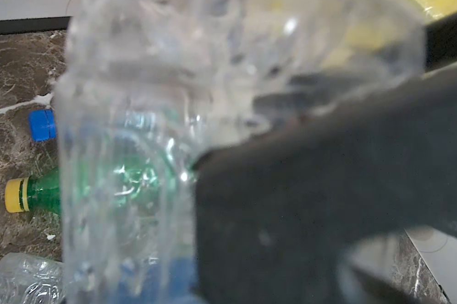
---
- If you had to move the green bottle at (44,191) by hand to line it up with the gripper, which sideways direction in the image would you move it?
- Right
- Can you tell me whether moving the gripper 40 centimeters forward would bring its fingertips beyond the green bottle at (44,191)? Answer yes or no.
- Yes
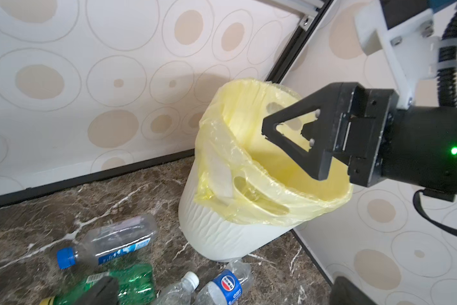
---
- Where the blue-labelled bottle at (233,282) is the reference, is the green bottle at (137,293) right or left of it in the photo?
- Left
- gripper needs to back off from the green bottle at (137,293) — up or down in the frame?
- Up
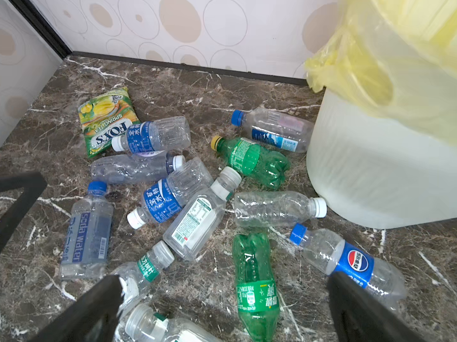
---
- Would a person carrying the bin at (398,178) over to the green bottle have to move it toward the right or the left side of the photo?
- Left
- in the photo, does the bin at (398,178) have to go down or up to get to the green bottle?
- Down
